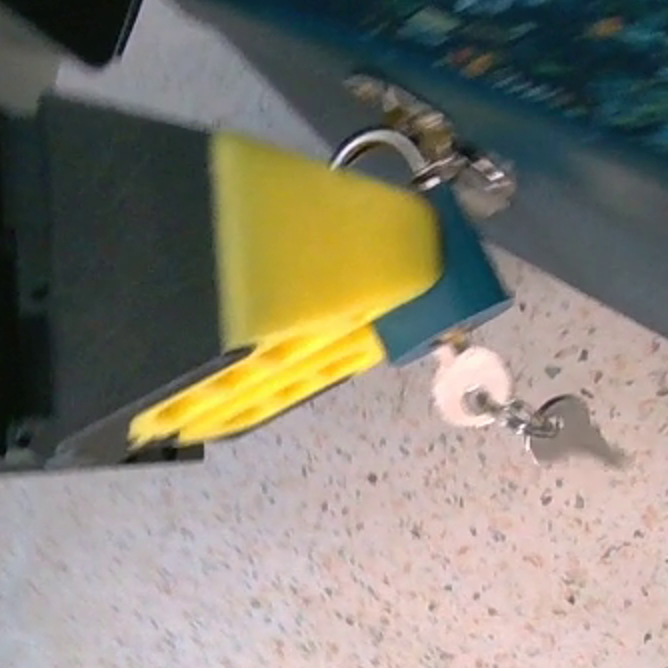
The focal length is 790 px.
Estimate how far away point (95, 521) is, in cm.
34.6
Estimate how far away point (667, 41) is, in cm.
9.5
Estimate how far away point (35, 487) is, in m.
0.381
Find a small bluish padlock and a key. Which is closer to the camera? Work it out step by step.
Small bluish padlock: at (469, 295), depth ≈ 13.4 cm
Key: at (577, 437), depth ≈ 20.8 cm
Depths: 13.4 < 20.8
Closer: small bluish padlock
